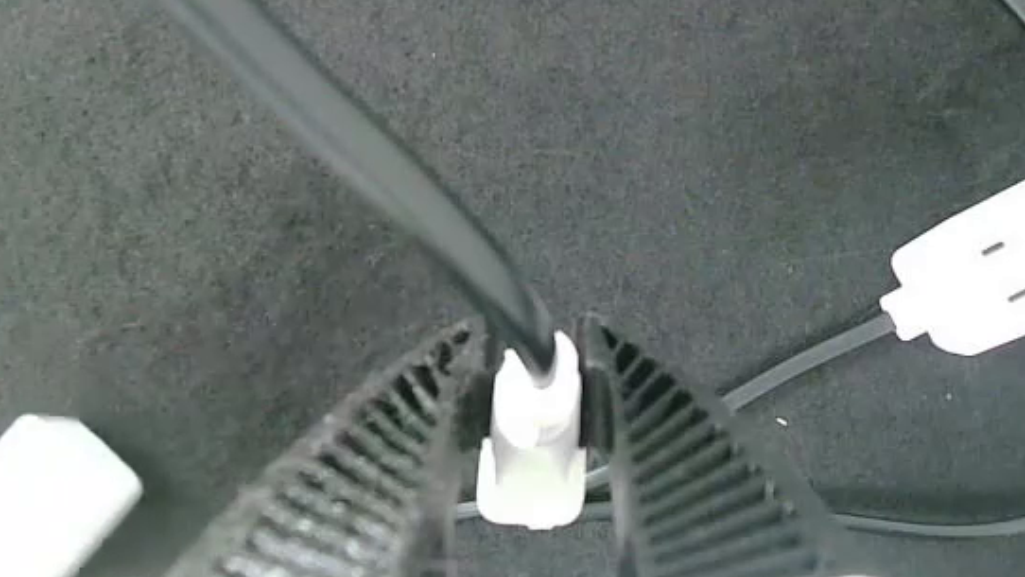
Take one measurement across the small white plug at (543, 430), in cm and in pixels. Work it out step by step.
Actual size ≈ 1.2 cm
Opposite edges: (490, 430), (579, 430)
Apparent size = 579 - 490 = 89 px
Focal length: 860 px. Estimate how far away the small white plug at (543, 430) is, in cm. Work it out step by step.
Depth = focal length * actual size / apparent size = 860 * 1.2 / 89 = 11.6 cm
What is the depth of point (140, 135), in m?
0.234
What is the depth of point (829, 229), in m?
0.211
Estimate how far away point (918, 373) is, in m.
0.208
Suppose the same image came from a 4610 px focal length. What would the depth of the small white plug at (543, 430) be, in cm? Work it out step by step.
Depth = focal length * actual size / apparent size = 4610 * 1.2 / 89 = 62.2 cm
